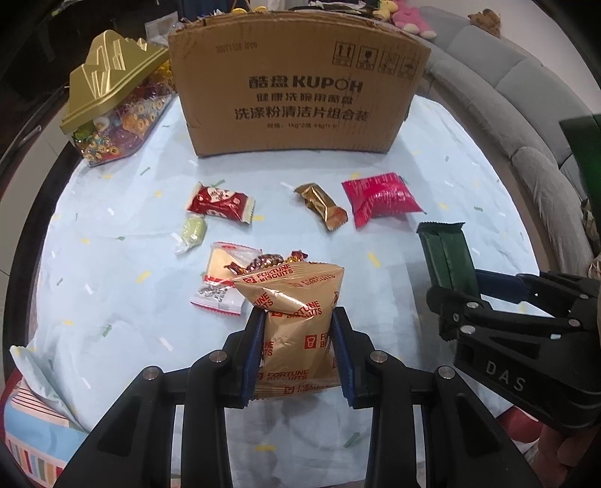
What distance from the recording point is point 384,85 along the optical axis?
16.5 cm

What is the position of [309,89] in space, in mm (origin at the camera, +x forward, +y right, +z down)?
(171, 11, -151)

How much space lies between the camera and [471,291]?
0.135 m

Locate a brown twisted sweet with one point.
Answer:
(266, 260)

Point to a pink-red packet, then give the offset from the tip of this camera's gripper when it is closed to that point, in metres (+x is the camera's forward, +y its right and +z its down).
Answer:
(379, 198), offset (0.059, 0.072, -0.084)

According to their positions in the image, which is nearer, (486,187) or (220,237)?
(220,237)

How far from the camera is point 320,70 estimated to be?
0.152 meters

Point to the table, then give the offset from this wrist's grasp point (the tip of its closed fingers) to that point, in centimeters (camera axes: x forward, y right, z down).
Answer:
[112,300], offset (3.0, -17.2, 0.7)

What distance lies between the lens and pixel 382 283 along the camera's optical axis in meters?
0.185

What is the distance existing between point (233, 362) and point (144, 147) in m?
0.319

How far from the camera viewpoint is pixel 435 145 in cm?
28.1

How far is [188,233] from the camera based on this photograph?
0.609 feet

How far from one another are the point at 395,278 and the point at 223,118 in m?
0.221

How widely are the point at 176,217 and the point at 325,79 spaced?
19.0cm

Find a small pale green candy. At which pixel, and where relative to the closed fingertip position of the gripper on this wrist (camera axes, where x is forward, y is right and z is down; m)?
(191, 233), offset (0.056, -0.093, -0.054)

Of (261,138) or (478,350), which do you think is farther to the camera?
(261,138)

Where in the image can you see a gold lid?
(112,71)

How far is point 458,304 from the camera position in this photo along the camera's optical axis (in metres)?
0.109

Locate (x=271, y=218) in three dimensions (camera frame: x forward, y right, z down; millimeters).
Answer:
(205, -24, -33)

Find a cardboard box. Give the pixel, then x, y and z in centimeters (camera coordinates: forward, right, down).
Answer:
(296,94), at (17.5, -0.1, -14.8)

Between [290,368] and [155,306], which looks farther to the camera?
[155,306]

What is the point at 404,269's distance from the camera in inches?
7.57

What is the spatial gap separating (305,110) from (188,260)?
0.178 metres
